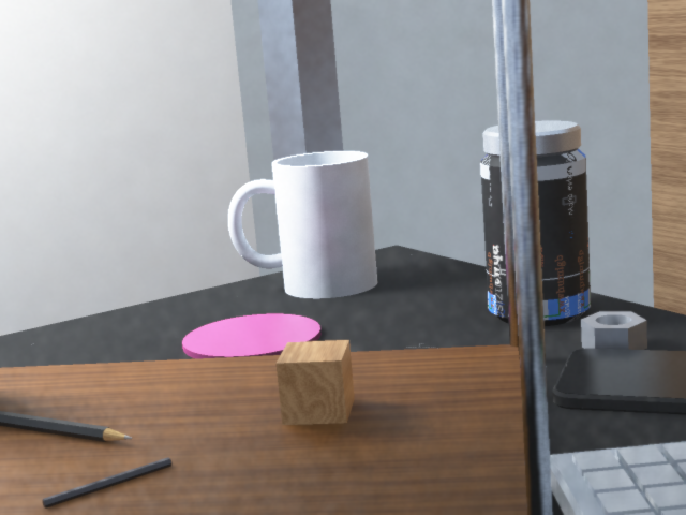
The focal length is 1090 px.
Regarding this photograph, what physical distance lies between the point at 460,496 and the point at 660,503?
0.08 metres

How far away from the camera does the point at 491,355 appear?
0.60 metres

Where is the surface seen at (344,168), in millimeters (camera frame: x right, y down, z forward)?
(1, -62, 770)

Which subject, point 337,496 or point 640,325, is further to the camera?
point 640,325

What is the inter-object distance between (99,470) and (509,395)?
20.1 centimetres

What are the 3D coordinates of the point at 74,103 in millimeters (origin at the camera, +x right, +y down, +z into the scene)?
(-260, -149, 1061)

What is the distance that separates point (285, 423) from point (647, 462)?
0.580 feet

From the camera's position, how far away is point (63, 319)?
3.569 ft

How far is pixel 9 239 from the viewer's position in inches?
41.22

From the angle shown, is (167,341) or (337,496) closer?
(337,496)

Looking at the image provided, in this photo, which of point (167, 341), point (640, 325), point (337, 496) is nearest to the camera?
point (337, 496)

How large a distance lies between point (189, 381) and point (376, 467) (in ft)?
0.55

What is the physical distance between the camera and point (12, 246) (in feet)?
3.44

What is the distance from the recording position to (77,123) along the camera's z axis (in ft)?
3.50

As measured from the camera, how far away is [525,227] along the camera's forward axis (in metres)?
0.36

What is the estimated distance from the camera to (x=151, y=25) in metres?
1.09

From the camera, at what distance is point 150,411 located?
56.4 centimetres
